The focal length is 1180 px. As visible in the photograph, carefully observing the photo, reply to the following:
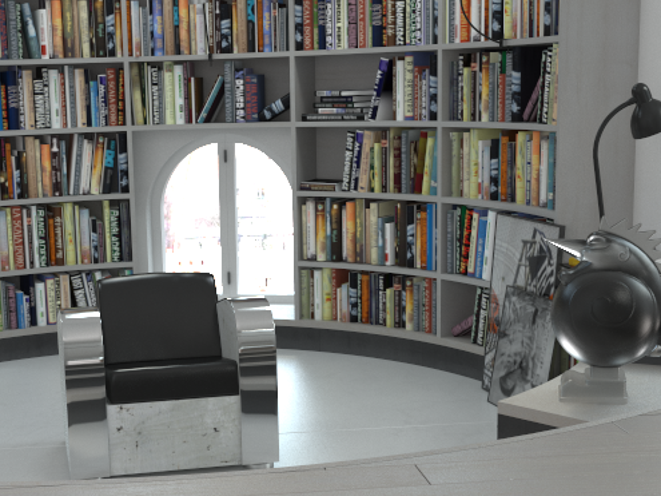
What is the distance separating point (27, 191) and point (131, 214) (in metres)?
0.60

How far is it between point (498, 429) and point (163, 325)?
1734mm

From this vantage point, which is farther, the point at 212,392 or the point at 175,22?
the point at 175,22

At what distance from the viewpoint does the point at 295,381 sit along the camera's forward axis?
601 centimetres

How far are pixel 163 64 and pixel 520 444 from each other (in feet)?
14.6

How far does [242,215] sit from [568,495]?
29.1m

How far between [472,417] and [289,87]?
95.1 inches

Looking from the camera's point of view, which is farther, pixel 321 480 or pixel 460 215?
pixel 460 215

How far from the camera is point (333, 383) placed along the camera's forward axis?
5.98 meters

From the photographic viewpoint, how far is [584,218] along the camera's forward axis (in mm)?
5300

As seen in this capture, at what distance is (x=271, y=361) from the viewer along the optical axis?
15.0 feet

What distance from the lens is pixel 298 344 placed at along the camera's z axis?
264 inches

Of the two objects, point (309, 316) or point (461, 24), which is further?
point (309, 316)

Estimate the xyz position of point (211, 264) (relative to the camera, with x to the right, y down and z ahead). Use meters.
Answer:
(-3.14, 0.42, 31.09)

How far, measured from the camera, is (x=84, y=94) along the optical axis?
6.61 m

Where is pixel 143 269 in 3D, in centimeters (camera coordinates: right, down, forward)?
(-113, 13, 708)

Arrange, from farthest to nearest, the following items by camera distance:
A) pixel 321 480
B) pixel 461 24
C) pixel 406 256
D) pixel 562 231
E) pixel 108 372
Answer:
pixel 406 256 > pixel 461 24 > pixel 562 231 > pixel 108 372 > pixel 321 480

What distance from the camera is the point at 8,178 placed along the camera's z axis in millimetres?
6459

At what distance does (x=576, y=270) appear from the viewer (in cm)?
365

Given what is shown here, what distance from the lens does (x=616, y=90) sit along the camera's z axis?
5.25 meters

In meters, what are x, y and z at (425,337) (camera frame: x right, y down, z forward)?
(0.49, 0.47, 6.27)

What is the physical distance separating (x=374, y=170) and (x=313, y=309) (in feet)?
2.91

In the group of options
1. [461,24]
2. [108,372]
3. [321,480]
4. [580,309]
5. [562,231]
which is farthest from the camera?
[461,24]
